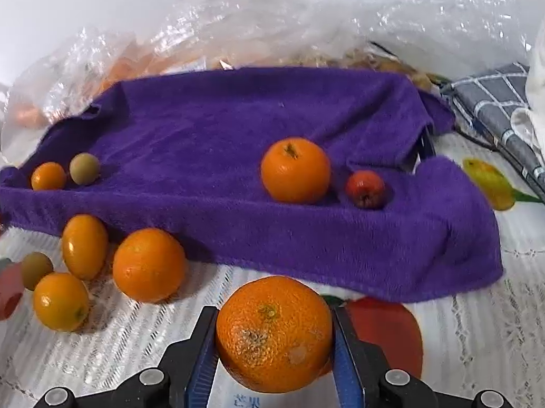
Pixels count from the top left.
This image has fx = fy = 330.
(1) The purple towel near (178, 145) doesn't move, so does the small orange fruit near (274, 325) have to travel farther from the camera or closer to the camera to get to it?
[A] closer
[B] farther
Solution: B
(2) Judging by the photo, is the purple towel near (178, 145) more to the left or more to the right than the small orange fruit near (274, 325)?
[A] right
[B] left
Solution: B
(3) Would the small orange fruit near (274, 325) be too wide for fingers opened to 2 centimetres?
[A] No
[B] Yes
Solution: B
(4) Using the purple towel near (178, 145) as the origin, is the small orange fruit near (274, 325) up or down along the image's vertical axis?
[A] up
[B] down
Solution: B
